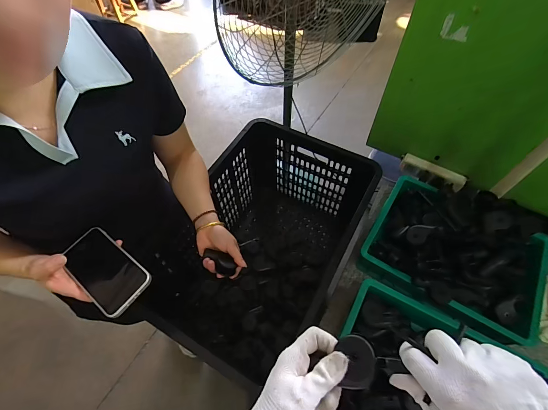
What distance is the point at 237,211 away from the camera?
89.3 centimetres

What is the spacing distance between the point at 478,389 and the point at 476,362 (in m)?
0.021

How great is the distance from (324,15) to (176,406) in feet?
9.577

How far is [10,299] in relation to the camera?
133.6cm

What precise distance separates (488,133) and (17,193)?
0.910m

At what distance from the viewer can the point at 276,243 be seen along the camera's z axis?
0.869 metres

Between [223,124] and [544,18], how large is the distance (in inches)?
66.58

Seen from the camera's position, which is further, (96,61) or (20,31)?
(96,61)

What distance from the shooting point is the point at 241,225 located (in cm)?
96.8

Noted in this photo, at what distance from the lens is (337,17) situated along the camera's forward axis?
7.804 feet

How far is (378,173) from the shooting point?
658 millimetres

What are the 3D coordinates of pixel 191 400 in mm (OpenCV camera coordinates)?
(-362, 863, 1260)

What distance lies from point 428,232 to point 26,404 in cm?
168.4

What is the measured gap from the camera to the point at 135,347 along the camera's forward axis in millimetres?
1310

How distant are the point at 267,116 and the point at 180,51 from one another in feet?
3.671

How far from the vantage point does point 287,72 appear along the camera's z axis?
1075mm

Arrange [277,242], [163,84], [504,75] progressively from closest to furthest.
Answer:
[163,84] → [504,75] → [277,242]

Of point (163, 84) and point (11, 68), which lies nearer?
point (11, 68)

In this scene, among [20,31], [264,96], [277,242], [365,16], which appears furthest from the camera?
[365,16]

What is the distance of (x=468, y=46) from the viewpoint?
1.966ft

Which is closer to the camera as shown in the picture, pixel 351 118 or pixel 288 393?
pixel 288 393

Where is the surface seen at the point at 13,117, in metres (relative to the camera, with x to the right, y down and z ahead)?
(-0.322, -0.108, 0.353)

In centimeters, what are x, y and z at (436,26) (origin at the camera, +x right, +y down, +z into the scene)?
(33.1, -36.4, 58.4)
